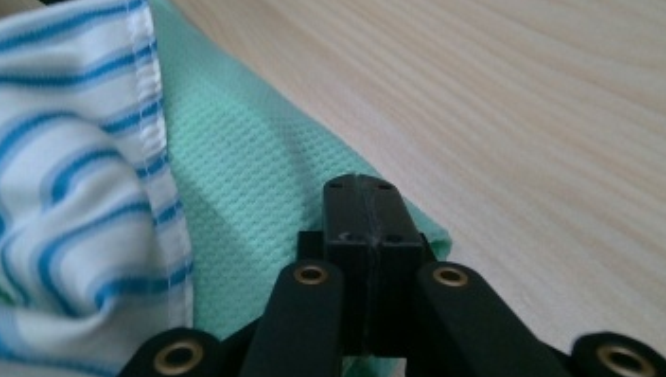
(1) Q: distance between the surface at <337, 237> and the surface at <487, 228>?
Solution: 6.2 cm
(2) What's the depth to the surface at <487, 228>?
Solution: 12.0 cm
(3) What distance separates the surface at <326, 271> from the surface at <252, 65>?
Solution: 11.3 cm
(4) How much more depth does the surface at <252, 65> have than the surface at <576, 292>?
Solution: 4.9 cm
